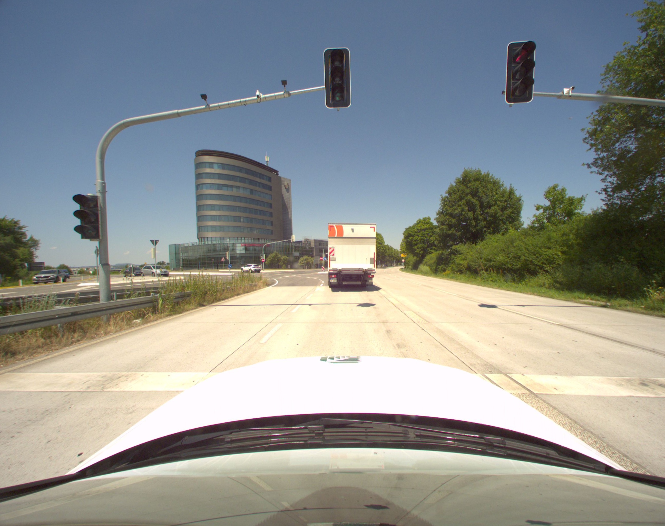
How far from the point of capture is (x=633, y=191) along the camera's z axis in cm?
1093

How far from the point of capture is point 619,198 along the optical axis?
36.0 ft

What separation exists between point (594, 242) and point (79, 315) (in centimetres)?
2344

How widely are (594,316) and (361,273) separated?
27.8ft

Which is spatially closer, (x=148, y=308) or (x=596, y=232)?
(x=148, y=308)

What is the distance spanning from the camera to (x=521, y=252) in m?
17.6

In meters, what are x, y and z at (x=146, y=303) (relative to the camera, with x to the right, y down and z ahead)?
(-5.59, 1.21, 7.30)

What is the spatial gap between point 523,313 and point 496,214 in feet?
85.2

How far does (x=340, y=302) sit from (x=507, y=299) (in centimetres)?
729

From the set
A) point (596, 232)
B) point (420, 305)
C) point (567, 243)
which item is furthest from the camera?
point (567, 243)

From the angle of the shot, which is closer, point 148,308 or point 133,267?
point 148,308

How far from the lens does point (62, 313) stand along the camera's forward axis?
5.13m

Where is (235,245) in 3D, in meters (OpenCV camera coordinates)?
(-31.60, -4.98, 77.51)

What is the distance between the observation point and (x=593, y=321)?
6.62 m

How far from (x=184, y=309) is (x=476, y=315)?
9.26 m

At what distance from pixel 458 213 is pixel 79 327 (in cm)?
3312

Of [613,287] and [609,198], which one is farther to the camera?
[609,198]

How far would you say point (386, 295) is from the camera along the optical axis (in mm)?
11677

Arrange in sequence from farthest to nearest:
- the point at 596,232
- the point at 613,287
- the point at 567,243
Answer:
the point at 567,243, the point at 596,232, the point at 613,287

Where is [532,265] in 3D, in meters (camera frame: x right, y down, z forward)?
(13.33, 0.24, 17.00)

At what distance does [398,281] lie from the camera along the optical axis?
70.7 ft

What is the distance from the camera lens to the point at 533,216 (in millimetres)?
19494

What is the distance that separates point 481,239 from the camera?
30.0m
